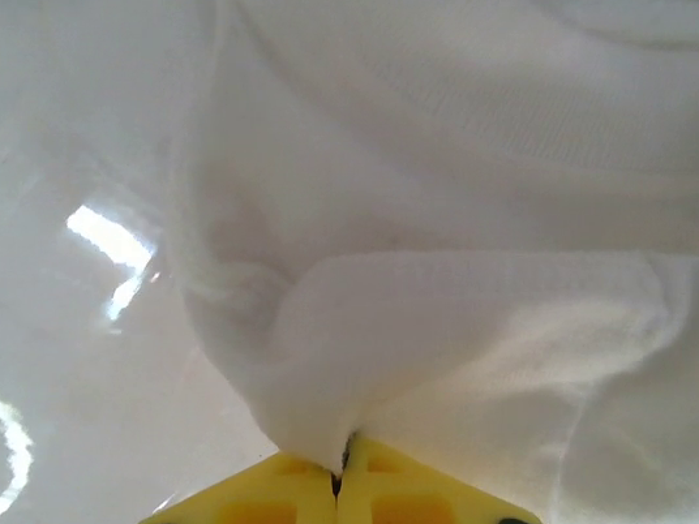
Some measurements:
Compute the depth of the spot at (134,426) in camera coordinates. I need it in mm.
Around 113 millimetres.
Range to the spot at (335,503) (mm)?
Around 67 millimetres.
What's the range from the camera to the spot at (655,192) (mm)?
Around 97 millimetres.
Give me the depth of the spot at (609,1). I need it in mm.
Around 86 millimetres.
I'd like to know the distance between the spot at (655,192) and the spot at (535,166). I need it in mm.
Around 24 millimetres.
